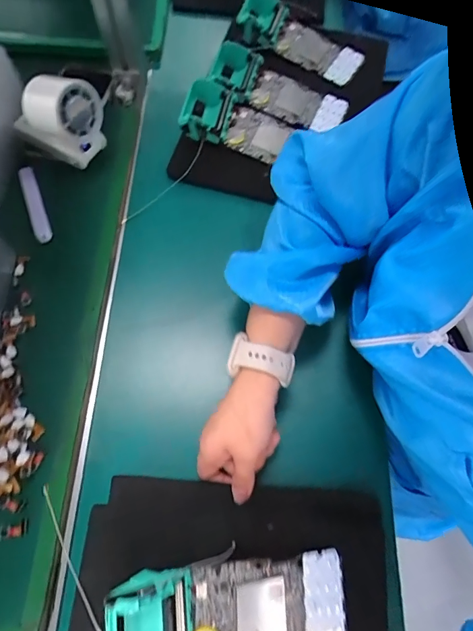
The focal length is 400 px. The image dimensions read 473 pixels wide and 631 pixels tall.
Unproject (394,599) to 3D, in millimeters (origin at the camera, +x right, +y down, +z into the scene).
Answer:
(136, 245, 345)

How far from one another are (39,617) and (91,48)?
675mm

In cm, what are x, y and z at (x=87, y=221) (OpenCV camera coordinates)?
(-17.7, -11.2, 46.8)

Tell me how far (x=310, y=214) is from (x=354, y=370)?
6.92 inches

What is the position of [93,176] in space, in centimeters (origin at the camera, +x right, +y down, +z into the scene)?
(-17.7, -17.3, 48.8)

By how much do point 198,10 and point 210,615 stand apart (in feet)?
2.689

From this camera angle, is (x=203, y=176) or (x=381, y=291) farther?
(x=203, y=176)

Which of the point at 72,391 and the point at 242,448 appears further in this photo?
the point at 72,391

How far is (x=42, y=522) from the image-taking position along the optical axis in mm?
349

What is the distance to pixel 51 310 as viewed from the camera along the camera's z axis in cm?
42.6

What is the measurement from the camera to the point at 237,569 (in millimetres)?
304

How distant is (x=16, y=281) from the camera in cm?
42.5

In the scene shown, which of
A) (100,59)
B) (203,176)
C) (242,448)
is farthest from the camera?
(100,59)

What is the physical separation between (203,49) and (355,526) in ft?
2.657

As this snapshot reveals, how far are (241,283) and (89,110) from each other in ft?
0.898

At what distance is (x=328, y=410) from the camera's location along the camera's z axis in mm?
414

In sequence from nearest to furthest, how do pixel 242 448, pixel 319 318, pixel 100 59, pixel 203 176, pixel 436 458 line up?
1. pixel 436 458
2. pixel 242 448
3. pixel 319 318
4. pixel 203 176
5. pixel 100 59

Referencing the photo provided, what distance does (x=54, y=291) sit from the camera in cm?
43.5

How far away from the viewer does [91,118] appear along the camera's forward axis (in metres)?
0.426

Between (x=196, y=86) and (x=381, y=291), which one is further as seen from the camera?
(x=196, y=86)

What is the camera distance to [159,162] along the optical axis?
57.8cm

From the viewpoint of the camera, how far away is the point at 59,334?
0.418 m

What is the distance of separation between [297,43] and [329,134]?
0.970 ft
